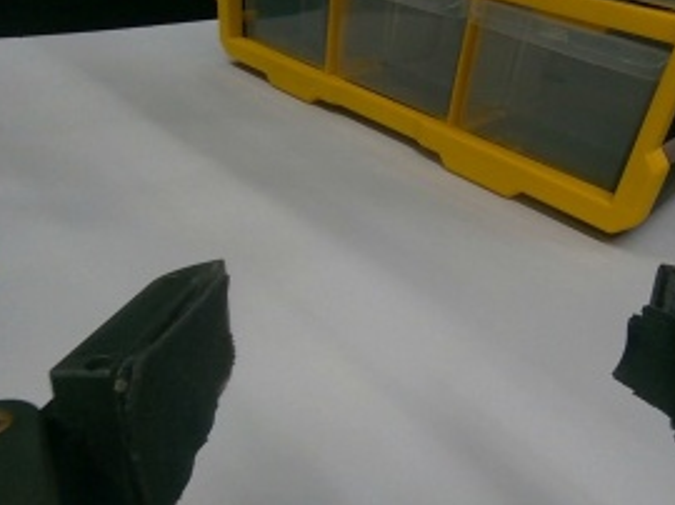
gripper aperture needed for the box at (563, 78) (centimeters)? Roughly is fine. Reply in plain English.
My estimate is 11 centimeters.
